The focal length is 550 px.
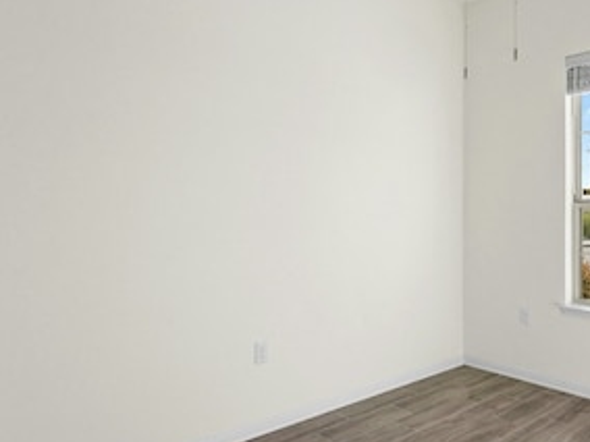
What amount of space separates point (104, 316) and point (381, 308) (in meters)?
1.68

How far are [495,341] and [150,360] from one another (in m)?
2.37

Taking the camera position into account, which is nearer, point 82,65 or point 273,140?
point 82,65

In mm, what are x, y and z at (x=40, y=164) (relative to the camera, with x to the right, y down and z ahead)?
(-991, -234, 2514)

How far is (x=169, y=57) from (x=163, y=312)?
1.22 metres

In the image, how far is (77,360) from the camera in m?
2.62

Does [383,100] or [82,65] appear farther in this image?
[383,100]

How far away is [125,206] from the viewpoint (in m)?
2.71

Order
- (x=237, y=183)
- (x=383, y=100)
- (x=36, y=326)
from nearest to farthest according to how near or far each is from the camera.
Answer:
(x=36, y=326)
(x=237, y=183)
(x=383, y=100)

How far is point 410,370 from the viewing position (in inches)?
148

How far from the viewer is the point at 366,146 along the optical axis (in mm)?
3499

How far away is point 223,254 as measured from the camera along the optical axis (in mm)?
2972

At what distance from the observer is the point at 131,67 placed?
2.70 metres

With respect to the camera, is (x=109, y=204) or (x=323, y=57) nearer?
(x=109, y=204)

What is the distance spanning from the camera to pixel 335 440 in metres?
2.96

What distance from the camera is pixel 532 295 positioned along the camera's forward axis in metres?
3.53

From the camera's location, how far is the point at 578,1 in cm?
317

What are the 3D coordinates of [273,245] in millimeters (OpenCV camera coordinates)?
(-86, 135, 3129)

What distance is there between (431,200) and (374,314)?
3.08 feet

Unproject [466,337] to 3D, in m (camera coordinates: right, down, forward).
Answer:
(1.34, 0.90, 4.06)

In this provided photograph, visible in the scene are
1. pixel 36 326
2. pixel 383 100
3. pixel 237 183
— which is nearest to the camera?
pixel 36 326

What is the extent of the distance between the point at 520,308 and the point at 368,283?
112 cm

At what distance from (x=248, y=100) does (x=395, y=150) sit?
112 cm
